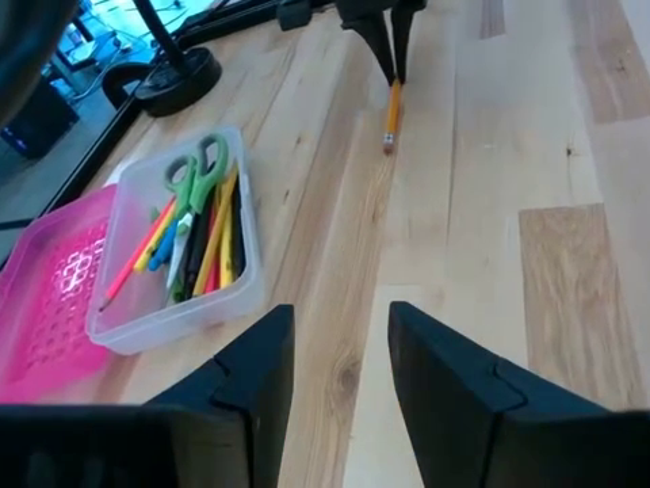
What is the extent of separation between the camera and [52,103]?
304.3cm

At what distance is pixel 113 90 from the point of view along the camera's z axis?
0.694 m

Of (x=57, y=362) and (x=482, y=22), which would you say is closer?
(x=57, y=362)

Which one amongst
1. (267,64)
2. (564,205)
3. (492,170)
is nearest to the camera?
(564,205)

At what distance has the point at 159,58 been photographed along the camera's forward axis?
0.662m

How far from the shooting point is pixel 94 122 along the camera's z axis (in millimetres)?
3055

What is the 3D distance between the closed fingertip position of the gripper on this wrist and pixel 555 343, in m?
0.168

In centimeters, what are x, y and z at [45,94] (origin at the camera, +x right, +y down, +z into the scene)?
(-198.7, -106.4, 300.7)

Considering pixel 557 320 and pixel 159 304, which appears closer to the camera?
pixel 557 320

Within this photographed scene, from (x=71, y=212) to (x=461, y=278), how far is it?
0.402 metres

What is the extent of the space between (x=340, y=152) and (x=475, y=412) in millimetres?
352

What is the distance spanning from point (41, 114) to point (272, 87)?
319.9cm

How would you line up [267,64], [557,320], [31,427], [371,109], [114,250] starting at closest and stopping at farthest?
[31,427], [557,320], [114,250], [371,109], [267,64]

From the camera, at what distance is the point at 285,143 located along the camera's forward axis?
44.2 centimetres

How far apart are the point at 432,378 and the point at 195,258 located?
28.8cm

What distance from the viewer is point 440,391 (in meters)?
0.076

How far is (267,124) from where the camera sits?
1.575ft

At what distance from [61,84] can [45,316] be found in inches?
150.37

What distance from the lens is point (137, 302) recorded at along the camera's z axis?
341mm

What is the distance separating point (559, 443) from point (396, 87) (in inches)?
15.90

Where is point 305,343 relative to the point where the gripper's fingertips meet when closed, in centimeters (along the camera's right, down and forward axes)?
(-1.8, 4.4, 17.2)

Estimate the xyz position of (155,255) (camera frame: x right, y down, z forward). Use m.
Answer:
(-0.139, 0.009, 0.352)

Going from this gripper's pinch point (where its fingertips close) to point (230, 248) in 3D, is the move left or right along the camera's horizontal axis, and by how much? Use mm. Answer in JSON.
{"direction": "left", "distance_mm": 79}

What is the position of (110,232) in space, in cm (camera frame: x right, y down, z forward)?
(-18.8, -1.0, 37.5)

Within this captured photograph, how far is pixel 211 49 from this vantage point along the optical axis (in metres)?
0.701

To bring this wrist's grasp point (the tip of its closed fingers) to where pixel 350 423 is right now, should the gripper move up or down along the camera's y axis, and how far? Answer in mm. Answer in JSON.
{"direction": "down", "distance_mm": 77}

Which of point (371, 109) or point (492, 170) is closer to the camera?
point (492, 170)
